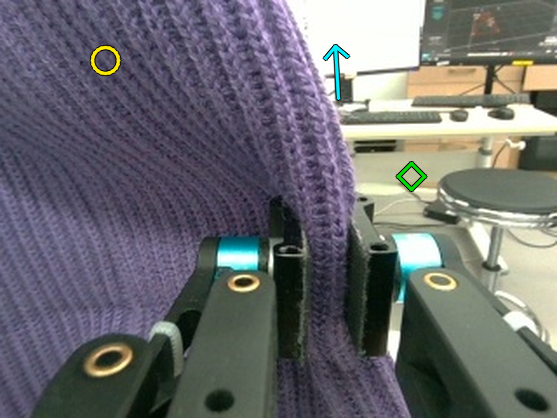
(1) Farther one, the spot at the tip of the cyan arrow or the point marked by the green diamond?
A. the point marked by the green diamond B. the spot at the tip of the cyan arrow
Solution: A. the point marked by the green diamond
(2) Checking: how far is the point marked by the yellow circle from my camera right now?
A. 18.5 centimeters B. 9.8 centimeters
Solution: B. 9.8 centimeters
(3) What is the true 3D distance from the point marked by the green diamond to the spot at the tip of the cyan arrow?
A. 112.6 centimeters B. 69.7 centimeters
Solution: B. 69.7 centimeters
